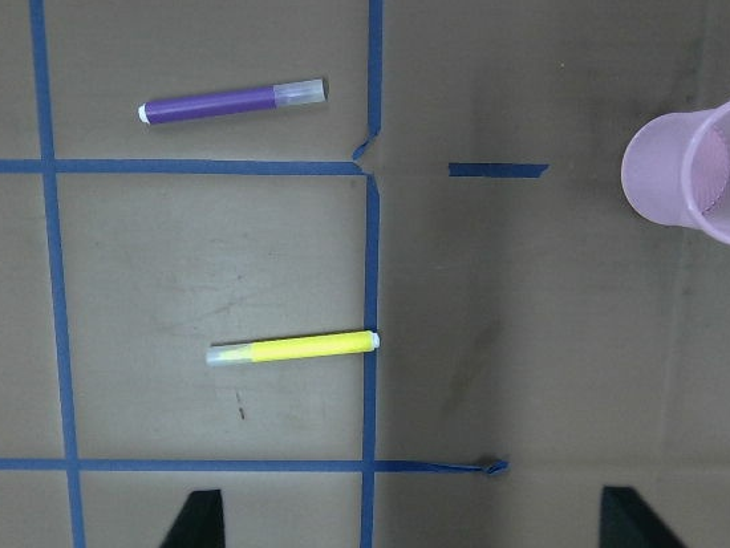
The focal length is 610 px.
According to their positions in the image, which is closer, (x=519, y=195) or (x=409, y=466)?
(x=519, y=195)

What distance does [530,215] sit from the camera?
0.463 m

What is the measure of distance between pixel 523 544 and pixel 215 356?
30.0 centimetres

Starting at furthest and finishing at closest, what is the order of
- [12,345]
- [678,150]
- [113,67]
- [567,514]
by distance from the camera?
[567,514] → [12,345] → [113,67] → [678,150]

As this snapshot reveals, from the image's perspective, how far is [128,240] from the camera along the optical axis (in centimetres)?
46.5

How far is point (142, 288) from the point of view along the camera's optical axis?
47.2 cm

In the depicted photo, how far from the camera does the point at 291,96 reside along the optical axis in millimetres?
439

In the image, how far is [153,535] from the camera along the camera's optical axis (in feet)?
1.676

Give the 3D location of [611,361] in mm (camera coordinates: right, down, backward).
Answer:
(195, 69, -485)

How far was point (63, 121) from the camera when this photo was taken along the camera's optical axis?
0.448m

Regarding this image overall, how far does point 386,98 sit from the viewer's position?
0.447 meters

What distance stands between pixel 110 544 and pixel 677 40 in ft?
1.947

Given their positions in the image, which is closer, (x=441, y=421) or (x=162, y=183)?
(x=162, y=183)

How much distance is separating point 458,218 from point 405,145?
0.222 feet

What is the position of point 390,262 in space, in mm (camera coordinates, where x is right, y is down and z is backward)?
(20, -9, -469)

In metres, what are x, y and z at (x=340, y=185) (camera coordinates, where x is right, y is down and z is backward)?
(-0.018, -0.066, -0.458)

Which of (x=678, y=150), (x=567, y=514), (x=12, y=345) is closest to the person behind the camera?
(x=678, y=150)

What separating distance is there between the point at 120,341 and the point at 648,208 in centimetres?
40.7

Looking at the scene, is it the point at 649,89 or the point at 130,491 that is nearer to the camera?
the point at 649,89

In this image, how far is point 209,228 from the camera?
0.464 meters

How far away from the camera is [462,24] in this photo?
1.435 feet

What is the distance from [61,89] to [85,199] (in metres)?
0.080

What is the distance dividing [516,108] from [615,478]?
310mm
